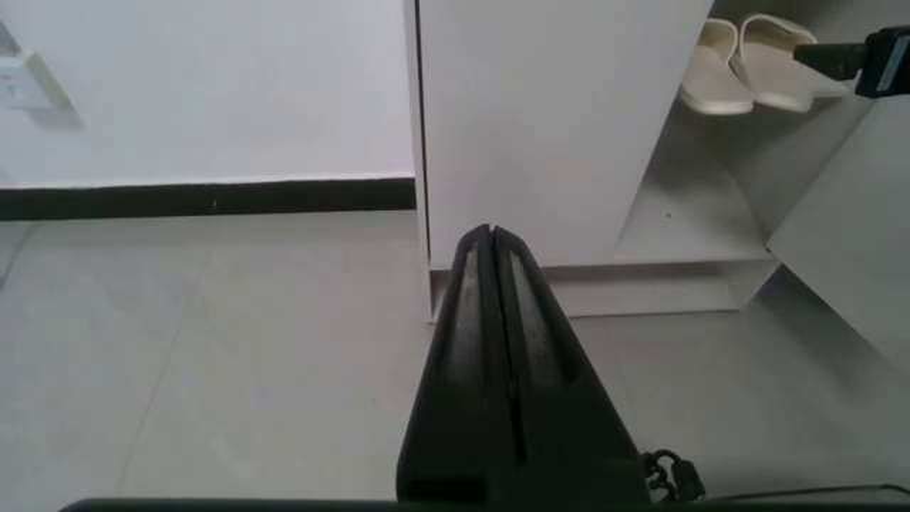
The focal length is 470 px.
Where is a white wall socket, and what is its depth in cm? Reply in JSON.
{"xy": [30, 87], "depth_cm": 52.7}
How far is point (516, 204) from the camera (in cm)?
42.5
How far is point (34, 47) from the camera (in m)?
0.515
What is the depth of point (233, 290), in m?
0.605
